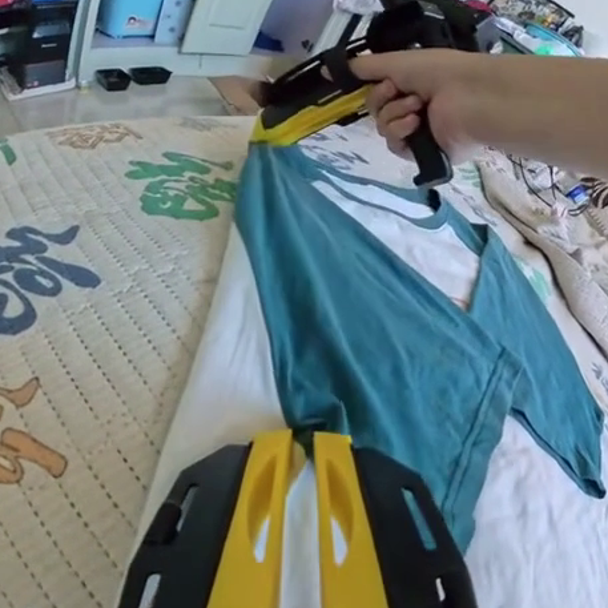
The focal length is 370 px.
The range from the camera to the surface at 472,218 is 51 centimetres.
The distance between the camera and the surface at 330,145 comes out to 46 centimetres.
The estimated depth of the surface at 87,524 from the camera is 10 centimetres.
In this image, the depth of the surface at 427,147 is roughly 29 centimetres.
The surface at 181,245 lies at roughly 23 centimetres from the camera.
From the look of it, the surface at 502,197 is 65 centimetres from the camera.
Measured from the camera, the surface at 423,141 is 29 centimetres away.
